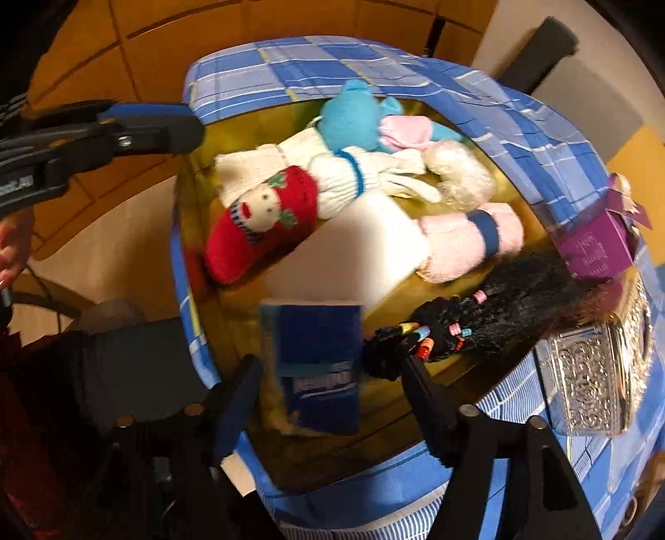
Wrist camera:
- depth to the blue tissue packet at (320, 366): 121 mm.
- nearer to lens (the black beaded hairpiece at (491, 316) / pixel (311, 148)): The black beaded hairpiece at (491, 316).
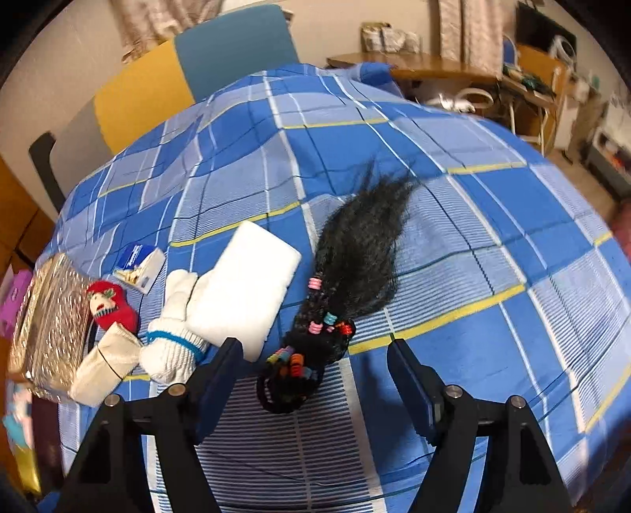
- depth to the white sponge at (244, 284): 176 mm.
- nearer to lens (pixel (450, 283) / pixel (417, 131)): Pixel (450, 283).
